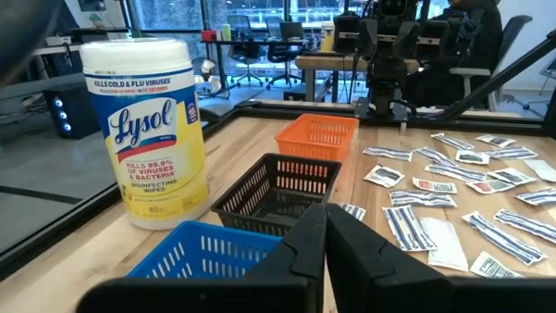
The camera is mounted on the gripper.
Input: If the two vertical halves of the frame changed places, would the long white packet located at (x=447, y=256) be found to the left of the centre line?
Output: yes
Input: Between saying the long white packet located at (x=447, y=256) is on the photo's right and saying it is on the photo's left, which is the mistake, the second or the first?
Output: the second
